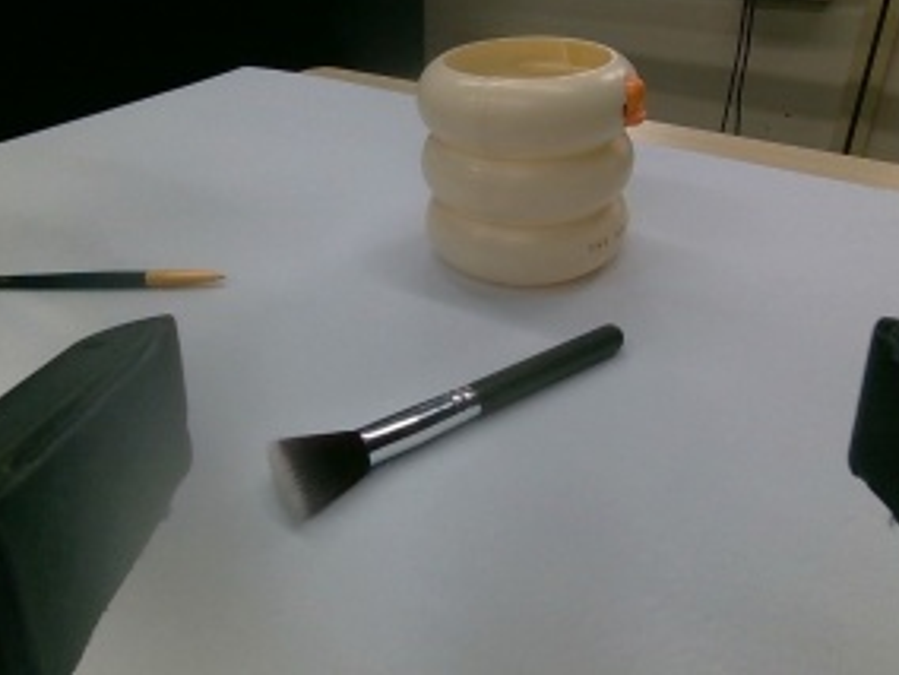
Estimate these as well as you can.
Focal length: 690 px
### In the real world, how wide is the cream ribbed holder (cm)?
~9.6 cm

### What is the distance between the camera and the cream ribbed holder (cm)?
~28.0 cm

